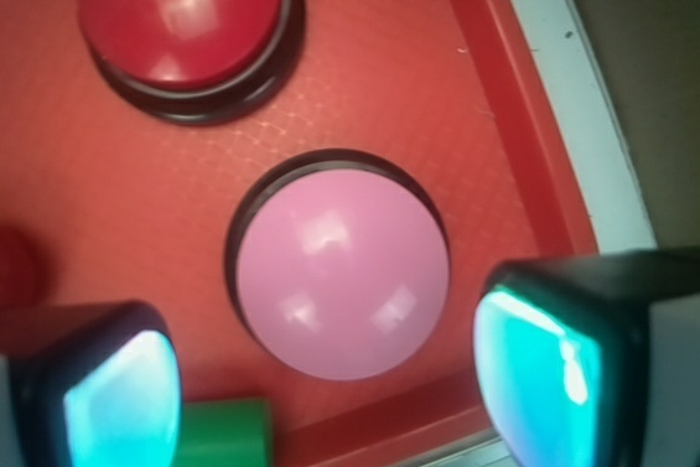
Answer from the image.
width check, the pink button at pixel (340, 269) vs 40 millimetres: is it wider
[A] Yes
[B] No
A
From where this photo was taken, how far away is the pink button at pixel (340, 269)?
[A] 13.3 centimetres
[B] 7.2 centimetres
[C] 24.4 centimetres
A
